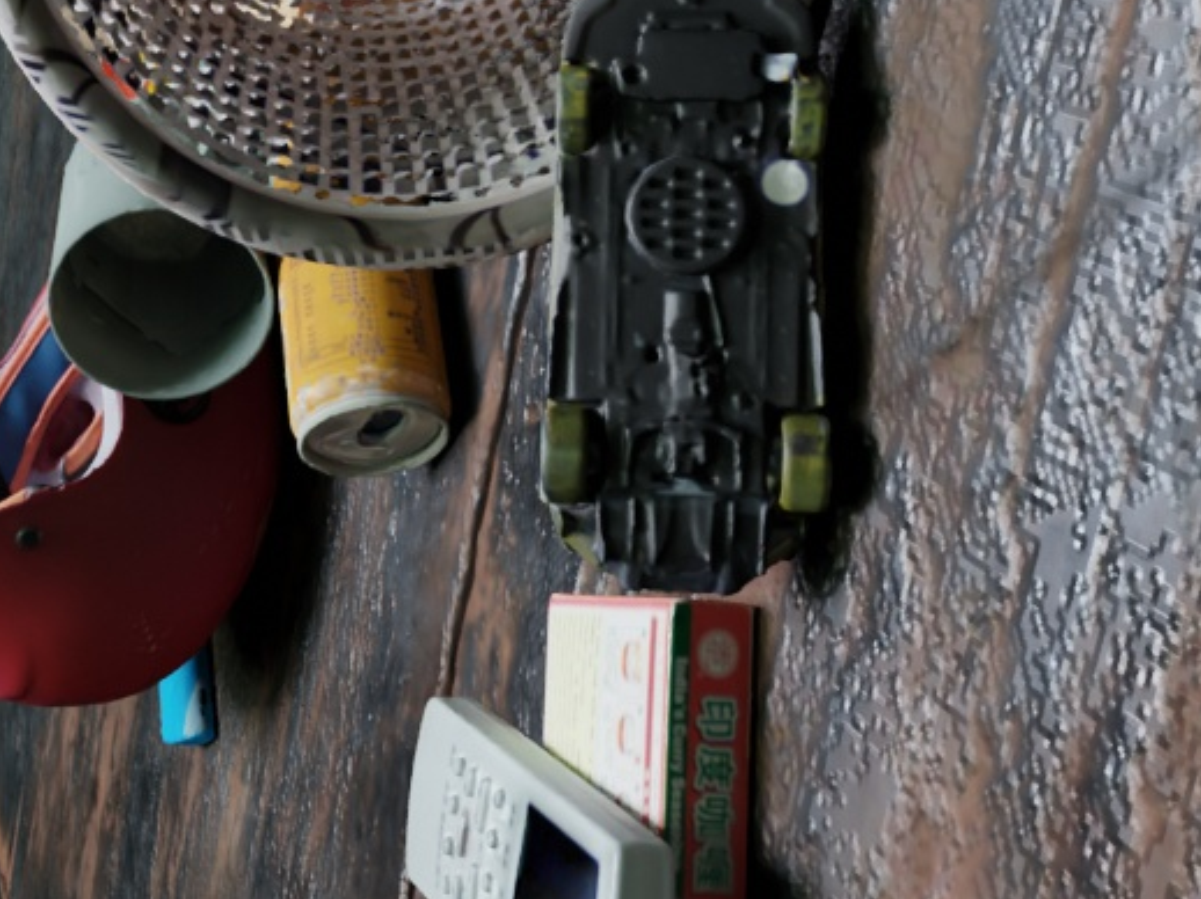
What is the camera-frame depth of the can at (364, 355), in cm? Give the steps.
Edge pixels: (359, 267), (359, 476)
Real size parallel to the image plane: about 7.8 cm
Apparent size = 476 - 267 = 209 px
Focal length: about 2130 px
Depth = focal length * real size / apparent size = 2130 * 7.8 / 209 = 79.5 cm
